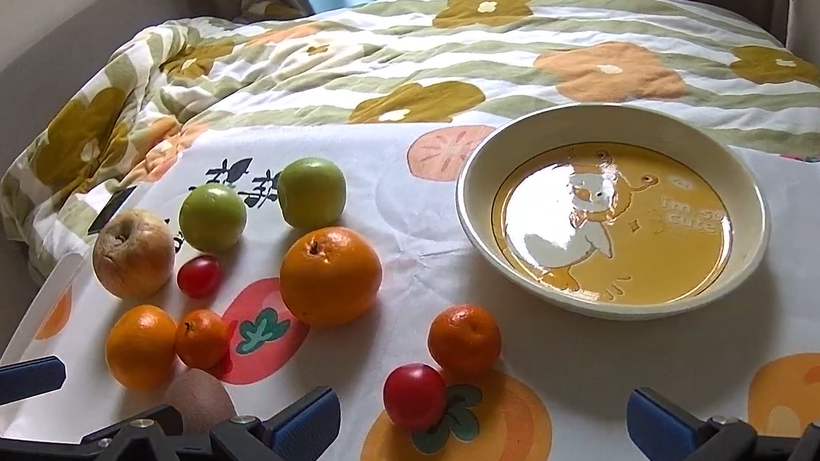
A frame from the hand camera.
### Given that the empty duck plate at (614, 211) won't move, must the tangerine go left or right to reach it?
right

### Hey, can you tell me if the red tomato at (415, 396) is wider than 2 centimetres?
yes

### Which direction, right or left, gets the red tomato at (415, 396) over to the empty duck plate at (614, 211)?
right

